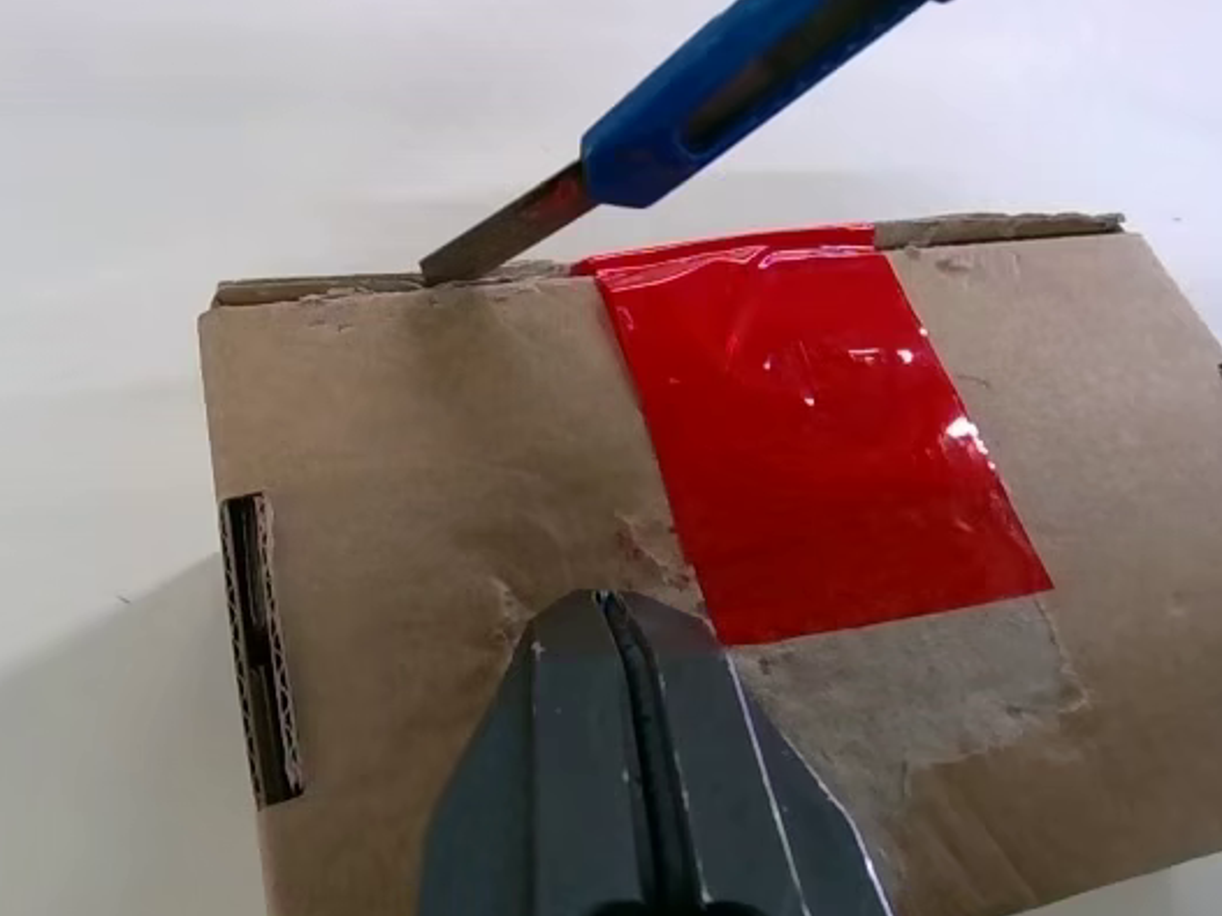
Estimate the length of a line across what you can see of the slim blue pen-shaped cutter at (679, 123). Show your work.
True span ≈ 1.1 cm
Opposite edges: (648, 77), (707, 163)
Span in the image = sqrt((707 - 648)^2 + (163 - 77)^2) = 104 px
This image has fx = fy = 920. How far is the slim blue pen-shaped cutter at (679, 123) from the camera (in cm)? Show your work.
Distance = focal length * true span / span in the image = 920 * 1.1 / 104 = 9.7 cm
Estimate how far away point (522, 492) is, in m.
0.11
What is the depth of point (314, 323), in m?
0.12
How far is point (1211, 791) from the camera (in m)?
0.10
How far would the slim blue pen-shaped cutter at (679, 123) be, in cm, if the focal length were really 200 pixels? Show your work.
Distance = focal length * true span / span in the image = 200 * 1.1 / 104 = 2.1 cm
